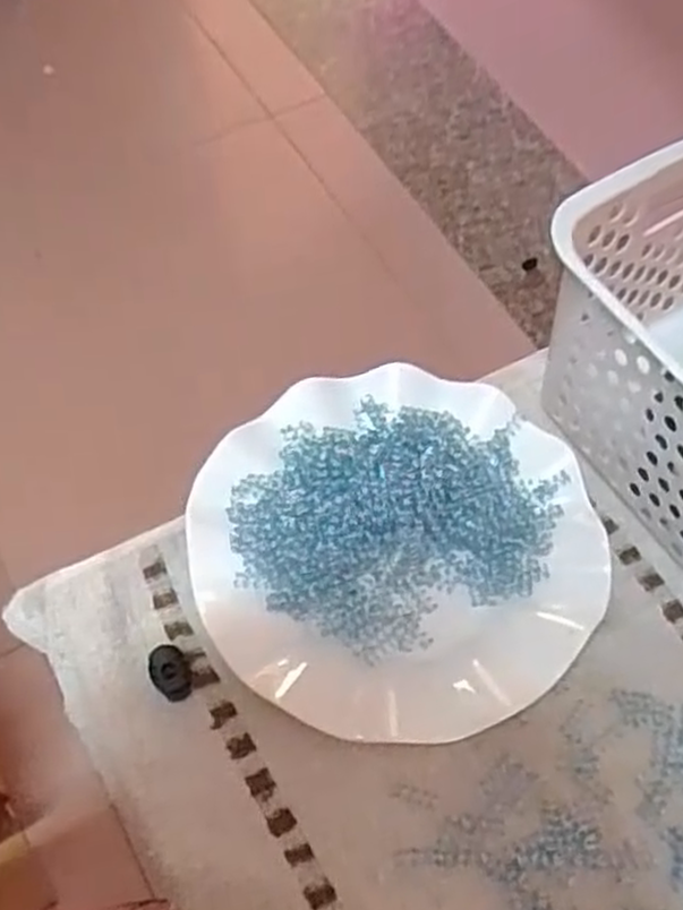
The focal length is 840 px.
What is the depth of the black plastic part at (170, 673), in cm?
36.9
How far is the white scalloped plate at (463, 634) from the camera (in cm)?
38.9
